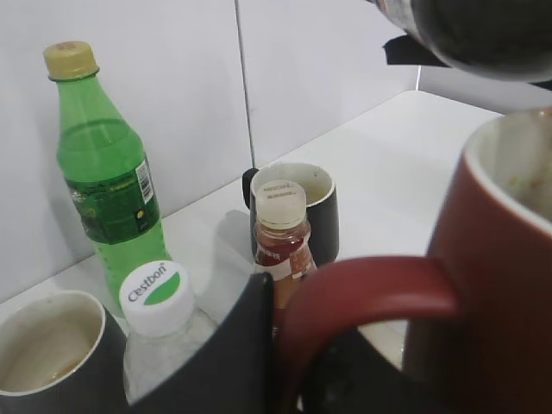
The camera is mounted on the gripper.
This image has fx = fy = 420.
The spot at <171, 232> — depth? No need to be exact.
0.50 meters
How far away does the spot at <290, 143> sit from the point where this was shot? No need to be exact.
0.64 meters
Given the spot at <426, 196> and the spot at <70, 156>, return the one closer to the camera.
the spot at <70, 156>
Need to know if the spot at <17, 380> is further from the camera than the spot at <407, 79>. Answer yes or no.
no
